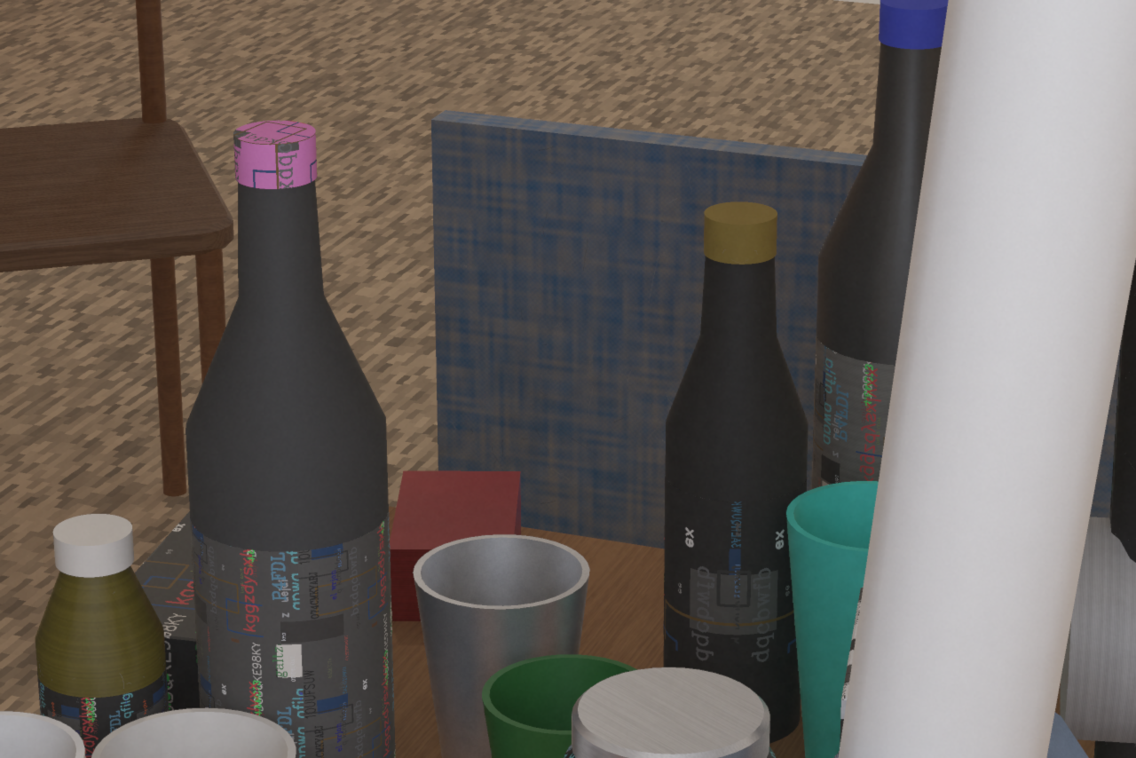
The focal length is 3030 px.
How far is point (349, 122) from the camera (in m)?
5.045
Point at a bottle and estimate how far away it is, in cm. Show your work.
Position in the image: (290, 483)
Endpoints: (186, 443), (386, 437)
Apparent span = √((386 - 186)² + (443 - 437)²) = 200 px
True span ≈ 7.5 cm
Distance = focal length × true span / apparent span = 3030 × 7.5 / 200 = 113.6 cm
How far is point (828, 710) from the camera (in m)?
1.250
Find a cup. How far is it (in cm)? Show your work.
Position in the image: (493, 631)
Endpoints: (426, 655), (580, 632)
Apparent span = √((580 - 426)² + (655 - 632)²) = 156 px
True span ≈ 6.4 cm
Distance = focal length × true span / apparent span = 3030 × 6.4 / 156 = 124.3 cm
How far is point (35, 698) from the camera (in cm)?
310.9
